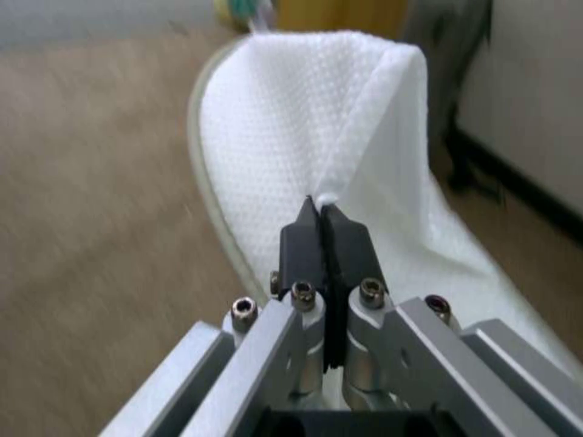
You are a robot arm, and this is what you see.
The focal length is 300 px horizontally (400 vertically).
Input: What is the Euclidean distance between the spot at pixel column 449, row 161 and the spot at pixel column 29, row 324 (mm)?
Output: ~923 mm.
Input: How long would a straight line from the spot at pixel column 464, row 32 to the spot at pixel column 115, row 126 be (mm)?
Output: ~779 mm.
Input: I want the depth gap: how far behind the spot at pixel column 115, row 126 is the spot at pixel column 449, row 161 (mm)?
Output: ~228 mm.
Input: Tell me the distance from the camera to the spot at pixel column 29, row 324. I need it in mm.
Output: ~362 mm.
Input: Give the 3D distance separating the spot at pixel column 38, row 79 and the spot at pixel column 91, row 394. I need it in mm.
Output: ~554 mm.
